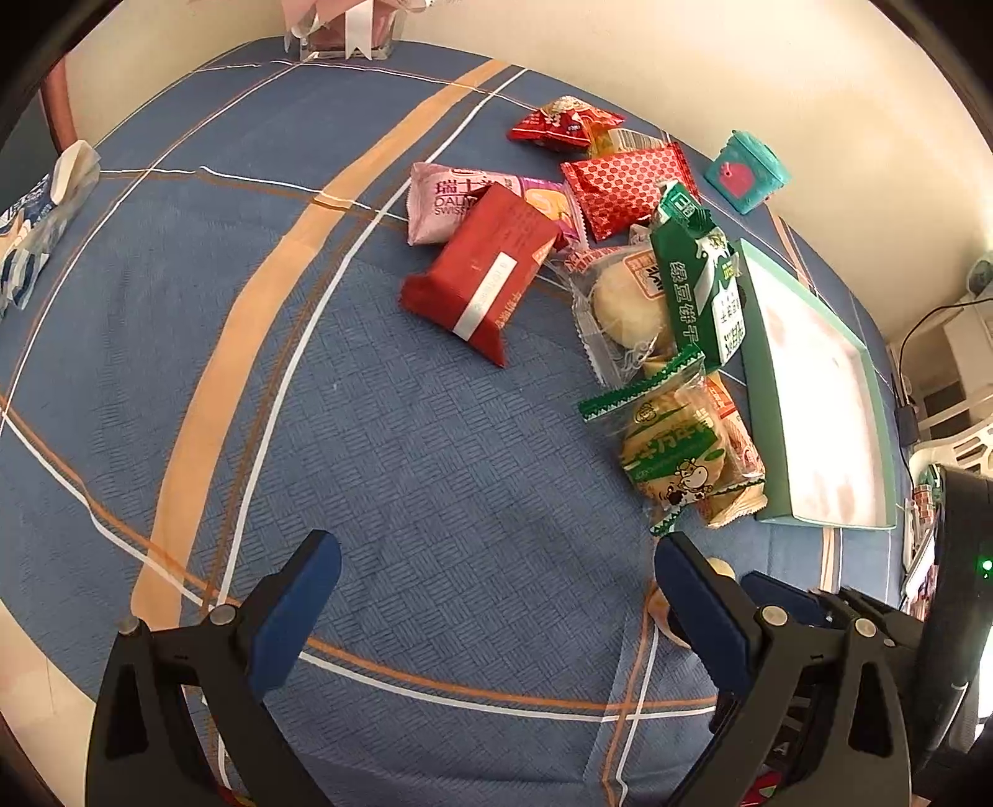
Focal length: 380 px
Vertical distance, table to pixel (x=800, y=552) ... 0 cm
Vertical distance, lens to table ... 15 cm
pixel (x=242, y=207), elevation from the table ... 0 cm
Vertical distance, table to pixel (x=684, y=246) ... 7 cm
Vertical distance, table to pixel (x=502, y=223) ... 4 cm
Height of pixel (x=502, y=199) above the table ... 4 cm
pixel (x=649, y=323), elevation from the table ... 3 cm
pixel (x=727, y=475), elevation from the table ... 4 cm
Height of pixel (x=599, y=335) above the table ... 2 cm
